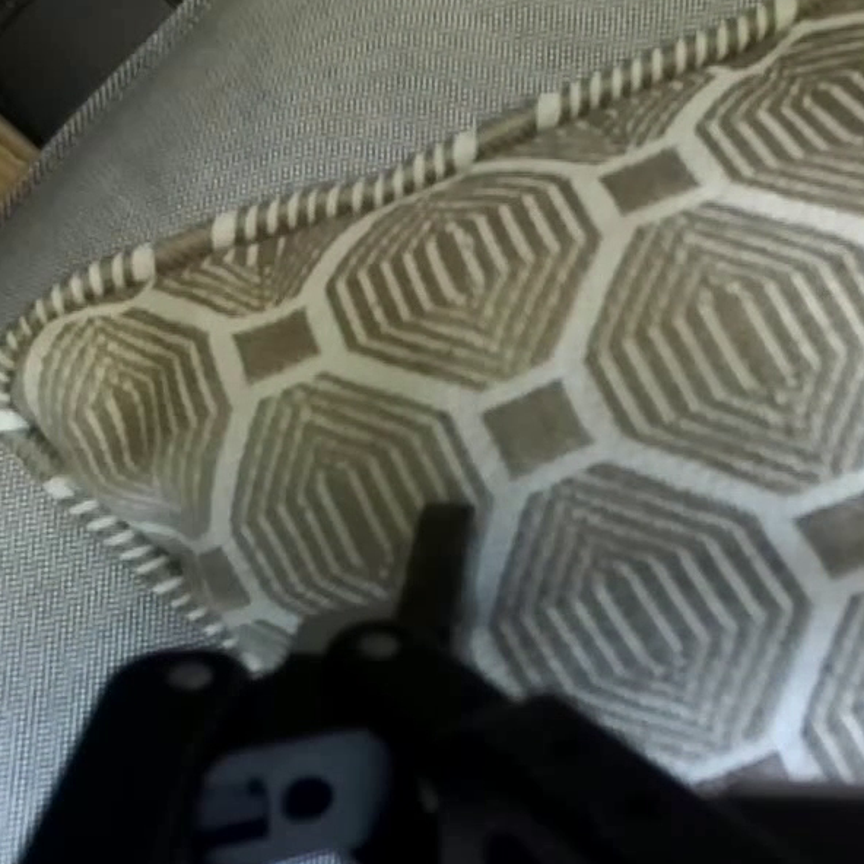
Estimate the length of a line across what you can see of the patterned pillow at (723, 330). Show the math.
Physical size ≈ 12.9 cm
Edge pixels: (723, 24), (723, 777)
Size in pixels = 777 − 24 = 753 px
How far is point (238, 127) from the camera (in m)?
0.256
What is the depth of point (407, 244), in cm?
18.3
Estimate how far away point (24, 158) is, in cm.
55.5
